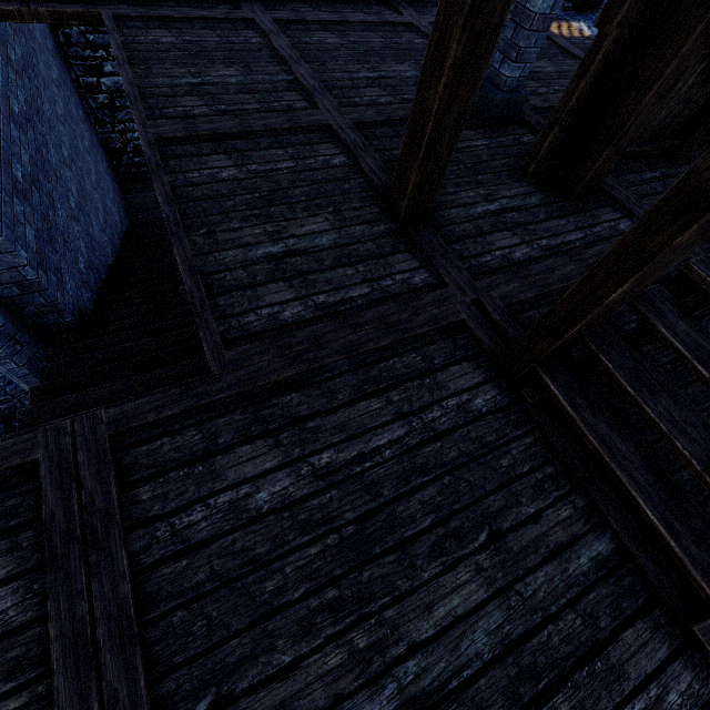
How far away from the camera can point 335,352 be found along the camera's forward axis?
2.62 m

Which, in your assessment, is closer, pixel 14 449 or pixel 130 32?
pixel 14 449

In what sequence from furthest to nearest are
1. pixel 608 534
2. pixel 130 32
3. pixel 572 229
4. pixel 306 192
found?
pixel 130 32 → pixel 572 229 → pixel 306 192 → pixel 608 534

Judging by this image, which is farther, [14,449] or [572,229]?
[572,229]

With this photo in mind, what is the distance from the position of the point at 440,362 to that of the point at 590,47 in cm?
317

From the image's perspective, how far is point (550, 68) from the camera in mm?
6430

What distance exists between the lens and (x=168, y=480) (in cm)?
204

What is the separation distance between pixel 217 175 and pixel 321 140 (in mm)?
1337

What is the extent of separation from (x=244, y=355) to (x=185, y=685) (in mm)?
1739

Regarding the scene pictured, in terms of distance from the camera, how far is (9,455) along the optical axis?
1960 mm

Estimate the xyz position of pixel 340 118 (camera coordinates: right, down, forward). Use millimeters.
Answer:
(-183, -2898, 4344)

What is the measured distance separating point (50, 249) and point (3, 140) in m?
1.23

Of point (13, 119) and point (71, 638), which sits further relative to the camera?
point (13, 119)

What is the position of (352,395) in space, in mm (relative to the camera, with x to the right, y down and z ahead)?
(-20, 285, 2498)

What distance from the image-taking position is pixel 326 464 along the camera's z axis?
87.7 inches

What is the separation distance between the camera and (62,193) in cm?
569

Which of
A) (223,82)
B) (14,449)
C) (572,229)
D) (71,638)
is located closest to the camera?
(71,638)

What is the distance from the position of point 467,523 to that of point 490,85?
5304 mm

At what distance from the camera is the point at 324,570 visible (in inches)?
76.2

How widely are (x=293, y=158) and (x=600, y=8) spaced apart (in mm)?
10318

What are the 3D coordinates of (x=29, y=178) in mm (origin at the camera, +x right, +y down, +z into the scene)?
(-4120, -2239, 4492)

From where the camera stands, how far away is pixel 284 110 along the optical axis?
431cm

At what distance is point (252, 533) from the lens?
1.97 metres
